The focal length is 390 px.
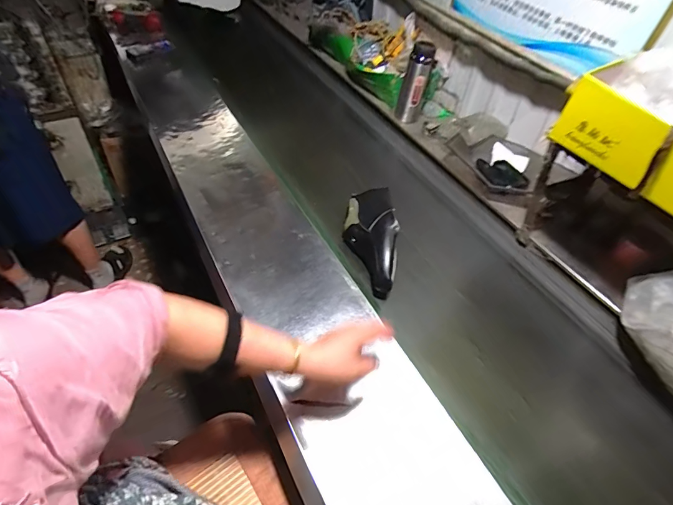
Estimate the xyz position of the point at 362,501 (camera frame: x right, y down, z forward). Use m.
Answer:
(0.038, 0.358, 0.562)

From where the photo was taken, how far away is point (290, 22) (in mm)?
1844

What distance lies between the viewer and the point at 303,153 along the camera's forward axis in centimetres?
181.0

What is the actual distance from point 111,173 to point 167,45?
749 millimetres

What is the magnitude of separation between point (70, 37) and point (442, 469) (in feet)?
6.56

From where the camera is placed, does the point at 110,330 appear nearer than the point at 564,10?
Yes

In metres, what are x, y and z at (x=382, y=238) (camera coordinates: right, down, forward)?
(0.093, -0.028, 0.791)

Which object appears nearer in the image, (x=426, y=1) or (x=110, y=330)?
(x=110, y=330)

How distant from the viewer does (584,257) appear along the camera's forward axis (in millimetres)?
989

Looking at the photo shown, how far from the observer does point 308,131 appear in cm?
172.8

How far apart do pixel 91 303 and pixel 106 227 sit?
5.236 feet

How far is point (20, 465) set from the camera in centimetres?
19.5

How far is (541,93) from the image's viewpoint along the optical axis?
1.06m

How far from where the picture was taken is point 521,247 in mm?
952

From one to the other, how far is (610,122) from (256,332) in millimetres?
650

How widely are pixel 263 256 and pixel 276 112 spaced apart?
0.92m

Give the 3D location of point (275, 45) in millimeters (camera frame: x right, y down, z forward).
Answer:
(-209, -702, 1327)

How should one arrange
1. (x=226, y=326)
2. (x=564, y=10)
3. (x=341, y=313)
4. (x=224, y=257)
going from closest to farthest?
(x=226, y=326), (x=341, y=313), (x=224, y=257), (x=564, y=10)

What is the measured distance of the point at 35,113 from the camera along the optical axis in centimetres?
139.5

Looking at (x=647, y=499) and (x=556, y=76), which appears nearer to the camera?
(x=647, y=499)

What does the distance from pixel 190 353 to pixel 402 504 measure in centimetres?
36.9

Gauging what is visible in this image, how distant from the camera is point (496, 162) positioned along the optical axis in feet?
3.73

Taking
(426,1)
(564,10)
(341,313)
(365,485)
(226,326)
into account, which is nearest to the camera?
(226,326)
